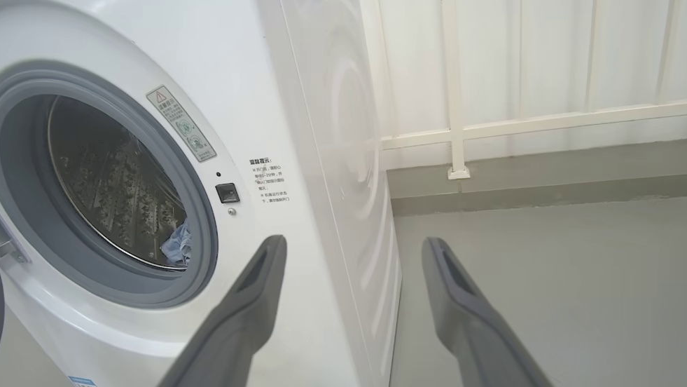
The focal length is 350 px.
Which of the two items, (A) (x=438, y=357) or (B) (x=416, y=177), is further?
(B) (x=416, y=177)

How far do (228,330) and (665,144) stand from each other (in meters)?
1.578

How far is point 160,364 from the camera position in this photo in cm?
52.1

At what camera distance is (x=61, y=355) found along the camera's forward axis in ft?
1.923

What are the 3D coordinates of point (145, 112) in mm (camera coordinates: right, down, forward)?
(-204, -83, 357)

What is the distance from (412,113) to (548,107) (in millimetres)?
447

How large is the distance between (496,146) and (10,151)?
1328mm

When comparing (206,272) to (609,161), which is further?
(609,161)

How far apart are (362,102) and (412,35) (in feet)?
2.330

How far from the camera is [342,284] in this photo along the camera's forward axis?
40.8 cm

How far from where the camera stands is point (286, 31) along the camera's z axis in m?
0.316

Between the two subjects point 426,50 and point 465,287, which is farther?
point 426,50

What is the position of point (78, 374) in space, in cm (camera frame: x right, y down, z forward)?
(-49.6, 33.8, 60.5)

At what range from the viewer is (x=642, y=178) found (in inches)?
39.24

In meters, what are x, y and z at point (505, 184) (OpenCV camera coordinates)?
(0.527, -0.028, 1.120)

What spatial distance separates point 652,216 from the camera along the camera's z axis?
92.6cm

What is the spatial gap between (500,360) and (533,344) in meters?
0.713

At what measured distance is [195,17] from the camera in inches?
11.24

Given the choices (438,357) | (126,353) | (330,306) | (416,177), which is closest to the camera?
(330,306)

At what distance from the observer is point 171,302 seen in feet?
1.567

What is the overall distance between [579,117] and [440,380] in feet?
3.141

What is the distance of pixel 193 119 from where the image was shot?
0.345 meters

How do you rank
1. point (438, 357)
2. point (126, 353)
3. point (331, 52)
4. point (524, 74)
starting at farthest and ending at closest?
point (524, 74), point (438, 357), point (126, 353), point (331, 52)
